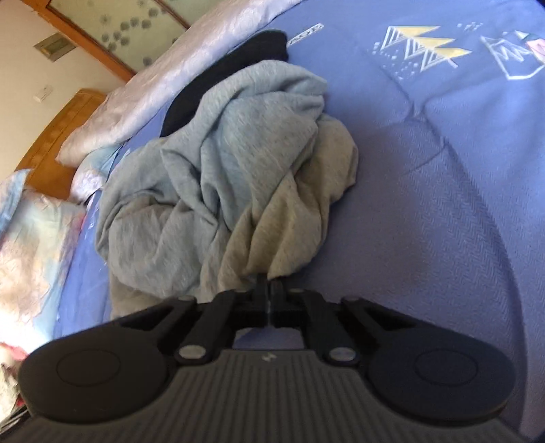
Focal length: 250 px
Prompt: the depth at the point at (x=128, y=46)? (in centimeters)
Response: ~150.4 centimeters

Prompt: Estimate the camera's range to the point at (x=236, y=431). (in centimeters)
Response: ~3.3 centimeters

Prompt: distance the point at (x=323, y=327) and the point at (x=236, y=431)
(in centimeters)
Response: ~4.2 centimeters

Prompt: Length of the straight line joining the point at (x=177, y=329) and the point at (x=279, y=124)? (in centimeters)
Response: ~11.9 centimeters

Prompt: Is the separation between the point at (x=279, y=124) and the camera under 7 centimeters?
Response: nope

